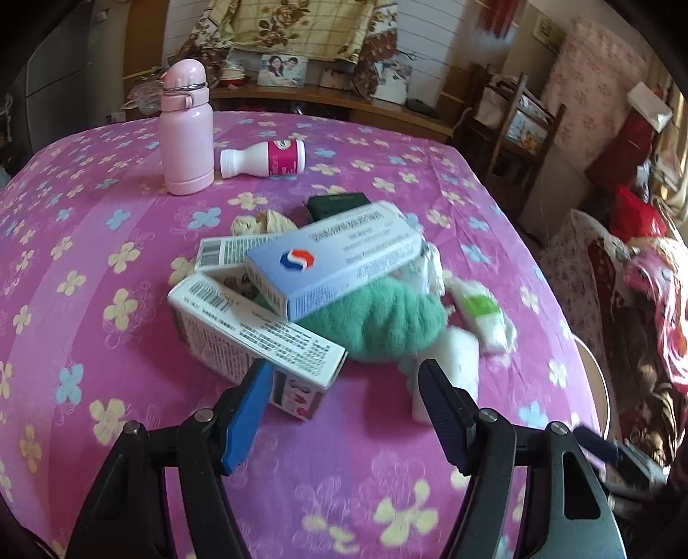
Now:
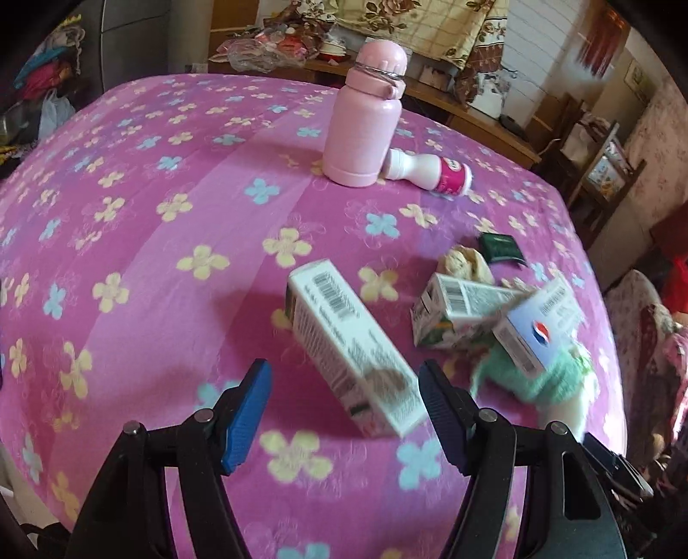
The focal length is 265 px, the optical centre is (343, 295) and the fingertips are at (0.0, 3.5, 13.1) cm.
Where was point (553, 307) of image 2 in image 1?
[342, 232]
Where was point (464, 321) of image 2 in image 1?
[223, 274]
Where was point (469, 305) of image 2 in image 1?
[224, 256]
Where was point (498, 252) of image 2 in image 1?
[331, 210]
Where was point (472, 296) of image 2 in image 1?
[231, 248]
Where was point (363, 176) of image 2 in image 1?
[191, 182]
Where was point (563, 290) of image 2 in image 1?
[378, 215]
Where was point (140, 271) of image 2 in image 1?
[37, 300]
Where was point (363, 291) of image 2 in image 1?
[171, 277]
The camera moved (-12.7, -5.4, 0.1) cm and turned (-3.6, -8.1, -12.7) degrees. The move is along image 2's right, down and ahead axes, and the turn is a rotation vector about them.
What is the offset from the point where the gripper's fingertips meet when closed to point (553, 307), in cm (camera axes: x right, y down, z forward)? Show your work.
Match in image 1: (342, 232)
Lens distortion: too large to triangulate
Estimated depth ≈ 15.2 cm
Right of the camera ≈ 15.7 cm
Down from the camera ≈ 0.9 cm
Offset = (right, down, depth) − fingertips = (15.7, 0.9, 15.2) − (0.0, 3.5, 13.1) = (15.7, -2.6, 2.1) cm
Would closing now pinch that exact spot? no
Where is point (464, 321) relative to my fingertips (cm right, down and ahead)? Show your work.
Match in image 1: (223, 274)
Lens distortion: too large to triangulate
Estimated depth ≈ 15.8 cm
Right of the camera ≈ 7.8 cm
Down from the camera ≈ 1.7 cm
Offset = (right, down, depth) − fingertips = (7.8, 1.7, 15.8) − (0.0, 3.5, 13.1) = (7.8, -1.8, 2.7) cm
Would closing now pinch that exact spot? no
